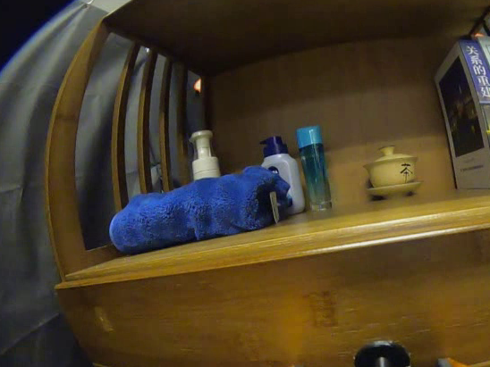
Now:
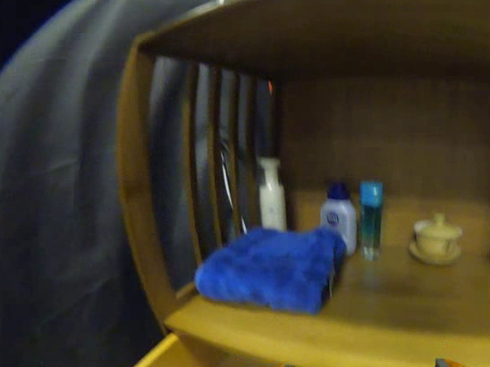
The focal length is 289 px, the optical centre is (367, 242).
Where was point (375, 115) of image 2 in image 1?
[300, 82]
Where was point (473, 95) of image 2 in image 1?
[388, 48]
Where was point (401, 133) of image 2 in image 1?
[328, 91]
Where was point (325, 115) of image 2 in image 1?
[253, 93]
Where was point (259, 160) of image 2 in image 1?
[191, 135]
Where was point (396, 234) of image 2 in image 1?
[346, 191]
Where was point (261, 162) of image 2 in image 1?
[193, 135]
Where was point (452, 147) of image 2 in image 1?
[380, 93]
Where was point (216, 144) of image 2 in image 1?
[150, 110]
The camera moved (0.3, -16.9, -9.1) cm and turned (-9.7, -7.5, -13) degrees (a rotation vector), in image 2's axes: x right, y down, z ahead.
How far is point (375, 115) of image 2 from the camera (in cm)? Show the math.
Match in image 1: (300, 82)
Lens distortion: too large to triangulate
Estimated depth ≈ 49.5 cm
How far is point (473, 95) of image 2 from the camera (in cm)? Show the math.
Match in image 1: (388, 48)
Lens distortion: too large to triangulate
Estimated depth ≈ 43.7 cm
